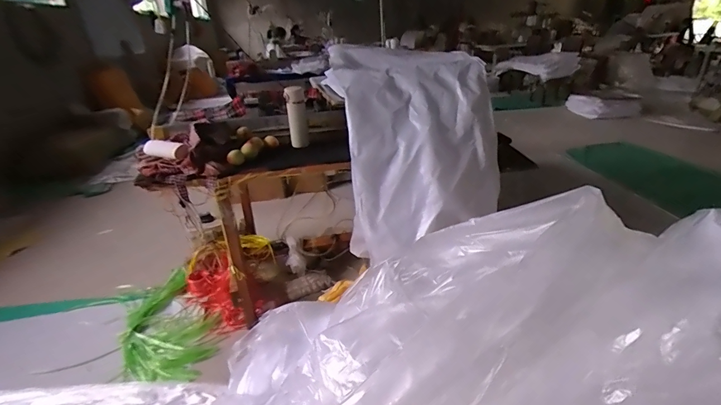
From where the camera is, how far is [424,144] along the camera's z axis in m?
1.323

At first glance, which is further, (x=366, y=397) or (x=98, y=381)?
(x=98, y=381)

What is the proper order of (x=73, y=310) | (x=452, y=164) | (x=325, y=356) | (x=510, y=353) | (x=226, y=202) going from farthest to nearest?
(x=73, y=310) > (x=226, y=202) > (x=452, y=164) > (x=325, y=356) > (x=510, y=353)

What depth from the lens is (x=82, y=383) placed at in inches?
60.95

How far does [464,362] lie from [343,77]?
142.4cm

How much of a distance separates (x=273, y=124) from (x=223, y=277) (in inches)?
30.48

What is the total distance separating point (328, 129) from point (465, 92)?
53.9 cm

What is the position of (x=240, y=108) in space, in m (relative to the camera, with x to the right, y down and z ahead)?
(-0.548, -0.429, 1.732)

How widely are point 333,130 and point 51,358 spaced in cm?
156.6

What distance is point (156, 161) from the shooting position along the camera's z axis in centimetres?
136.1

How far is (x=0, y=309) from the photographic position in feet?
6.679

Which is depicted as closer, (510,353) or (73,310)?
(510,353)

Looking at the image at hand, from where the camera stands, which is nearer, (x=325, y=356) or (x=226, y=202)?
(x=325, y=356)

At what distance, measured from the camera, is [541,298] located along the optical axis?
0.235 m

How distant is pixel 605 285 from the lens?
244 mm

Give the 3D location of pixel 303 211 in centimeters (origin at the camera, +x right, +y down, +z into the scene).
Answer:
(-32.7, 5.0, 219.7)

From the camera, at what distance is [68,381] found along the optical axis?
155.9 centimetres

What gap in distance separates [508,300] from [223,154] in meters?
1.240

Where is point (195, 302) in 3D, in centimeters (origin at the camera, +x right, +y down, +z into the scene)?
(-81.6, 49.1, 187.4)

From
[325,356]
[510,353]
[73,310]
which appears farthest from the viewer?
[73,310]

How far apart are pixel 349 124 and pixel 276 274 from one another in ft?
3.148

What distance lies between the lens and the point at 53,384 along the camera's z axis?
1.552 metres

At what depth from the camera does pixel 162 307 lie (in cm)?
191.8
